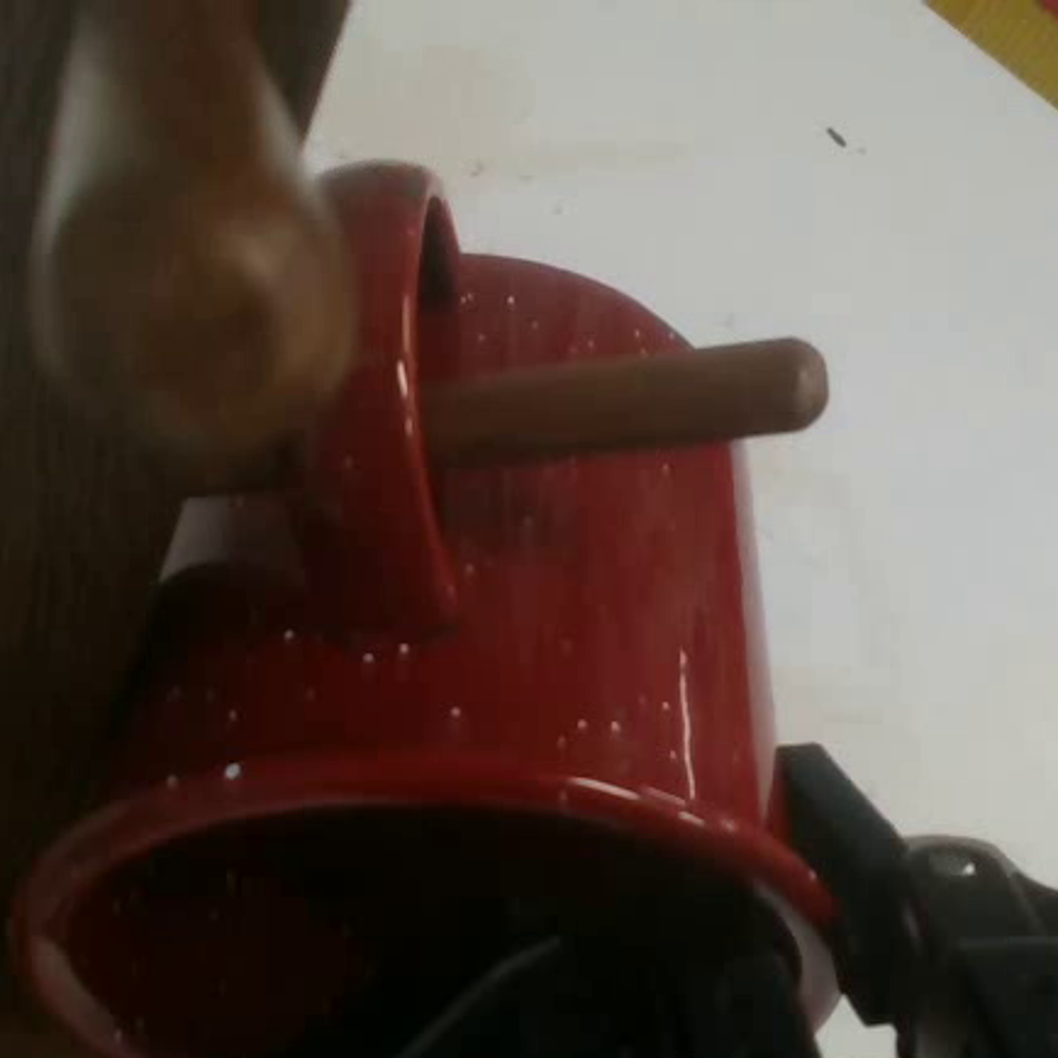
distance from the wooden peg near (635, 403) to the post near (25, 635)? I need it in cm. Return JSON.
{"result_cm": 7.0}
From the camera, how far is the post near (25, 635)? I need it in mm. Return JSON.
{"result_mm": 159}
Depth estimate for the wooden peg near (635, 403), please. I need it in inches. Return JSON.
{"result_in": 5.4}
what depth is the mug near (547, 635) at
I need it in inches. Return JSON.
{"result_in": 5.6}
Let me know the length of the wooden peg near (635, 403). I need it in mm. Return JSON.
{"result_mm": 38}
